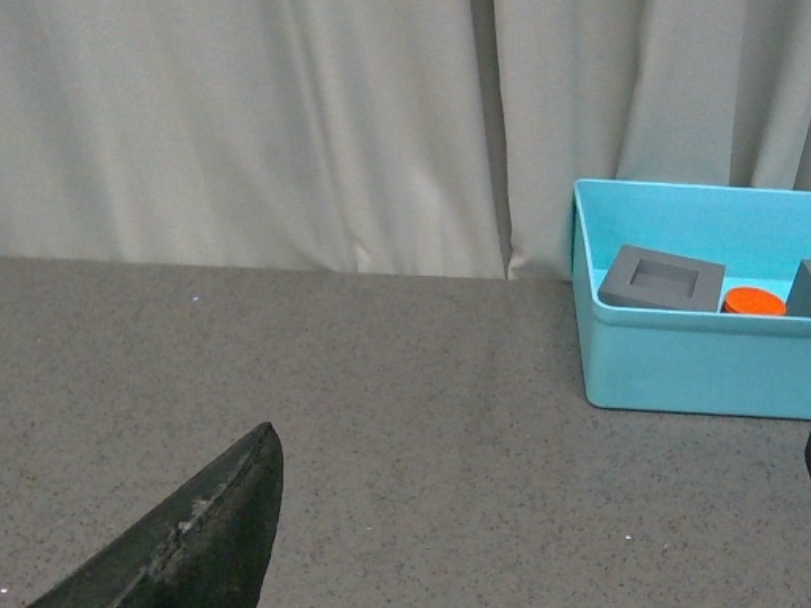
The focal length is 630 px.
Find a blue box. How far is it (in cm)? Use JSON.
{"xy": [690, 361], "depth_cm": 46.6}
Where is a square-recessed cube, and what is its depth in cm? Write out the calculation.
Pixel: (644, 278)
Edge pixels: (608, 272), (718, 293)
Size in pixels = sqrt((718 - 608)^2 + (293 - 272)^2) = 112 px
Real size: about 8.8 cm
Depth = focal length * real size / size in pixels = 630 * 8.8 / 112 = 49.5 cm
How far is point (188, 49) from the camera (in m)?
0.559
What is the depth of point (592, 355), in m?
0.478
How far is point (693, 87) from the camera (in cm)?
56.4
